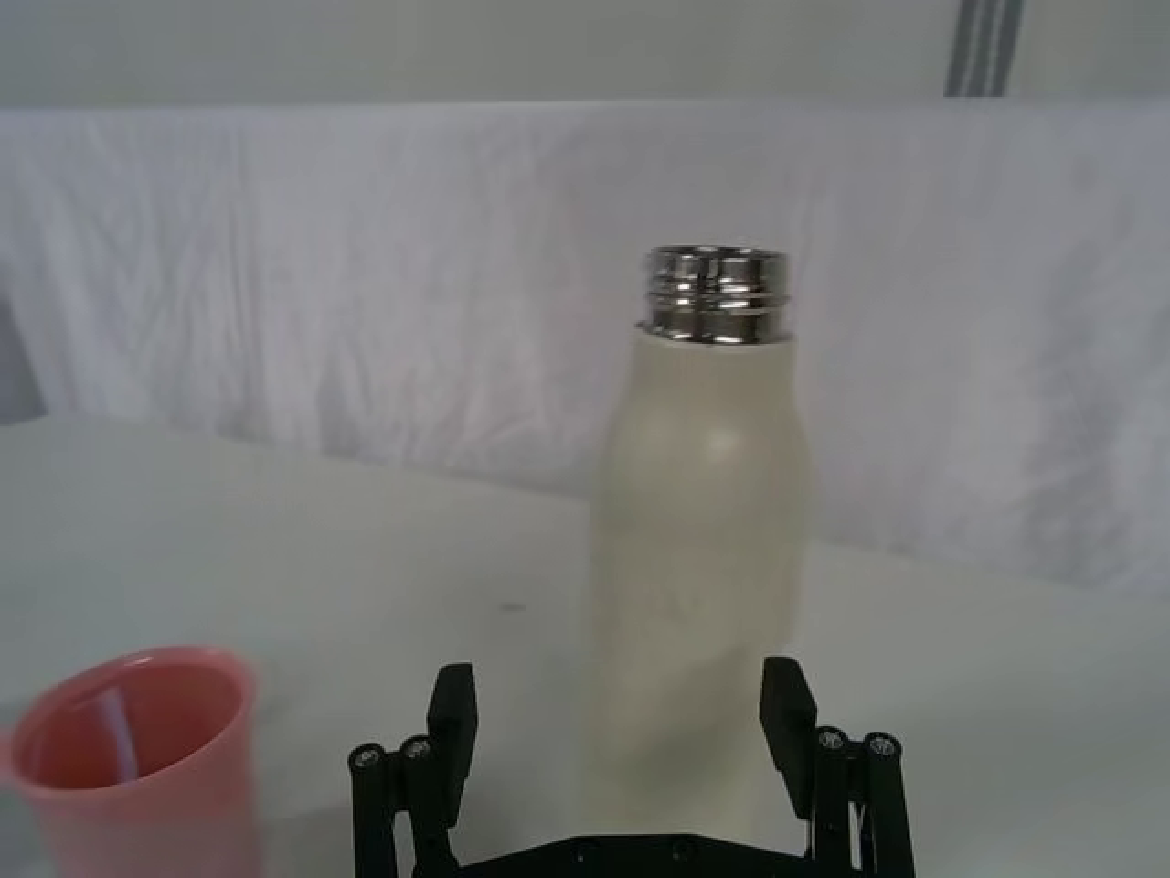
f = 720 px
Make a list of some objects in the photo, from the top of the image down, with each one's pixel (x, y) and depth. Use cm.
1. white cloth: [980, 291]; 49.7 cm
2. cream metal bottle: [699, 511]; 18.8 cm
3. pink plastic cup: [136, 765]; 25.1 cm

